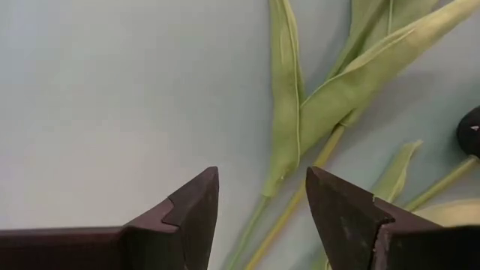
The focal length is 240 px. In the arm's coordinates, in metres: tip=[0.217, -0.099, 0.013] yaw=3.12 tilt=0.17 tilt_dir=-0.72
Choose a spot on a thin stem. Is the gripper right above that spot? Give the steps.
Thin stem: pixel (264, 202)
Where the gripper would land: (270, 157)
Error right in the image ≈ -0.002 m
Error up in the image ≈ -0.028 m
Image right, in the arm's axes = (cos(yaw), sin(yaw)) = (cos(3.12), sin(3.12)) = (-1.000, 0.022)
Image up, in the arm's axes = (-sin(yaw), cos(yaw)) = (-0.022, -1.000)
Move = error right × image right + error up × image up = -0.002 × (-1.000, 0.022) + (-0.028) × (-0.022, -1.000) = (0.003, 0.028) m
New position = tip + move = (0.217, -0.099) + (0.003, 0.028) = (0.220, -0.071) m
Length of the move = √(0.003² + 0.028²) = 0.028 m
Lined up (within 0.02 m)? 0.028 ≥ 0.02, so no
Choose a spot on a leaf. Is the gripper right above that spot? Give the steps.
Leaf: pixel (347, 90)
Where the gripper would land: (270, 157)
Error right in the image ≈ 0.035 m
Error up in the image ≈ 0.038 m
Image right, in the arm's axes = (cos(yaw), sin(yaw)) = (cos(3.12), sin(3.12)) = (-1.000, 0.022)
Image up, in the arm's axes = (-sin(yaw), cos(yaw)) = (-0.022, -1.000)
Move = error right × image right + error up × image up = 0.035 × (-1.000, 0.022) + 0.038 × (-0.022, -1.000) = (-0.036, -0.037) m
New position = tip + move = (0.217, -0.099) + (-0.036, -0.037) = (0.181, -0.136) m
Length of the move = √((-0.036)² + (-0.037)²) = 0.052 m
Lined up (within 0.02 m)? 0.052 ≥ 0.02, so no
